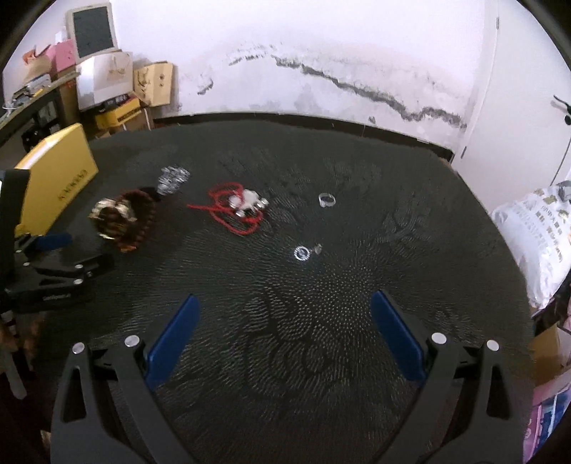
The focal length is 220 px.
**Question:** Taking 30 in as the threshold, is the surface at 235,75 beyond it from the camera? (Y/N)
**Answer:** Y.

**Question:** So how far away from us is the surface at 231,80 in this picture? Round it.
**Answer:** 120 cm.

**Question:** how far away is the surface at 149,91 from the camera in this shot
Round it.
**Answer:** 107 cm.

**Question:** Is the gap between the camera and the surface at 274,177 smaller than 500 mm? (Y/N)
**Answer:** Y.

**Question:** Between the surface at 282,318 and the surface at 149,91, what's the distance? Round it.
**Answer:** 172 cm.

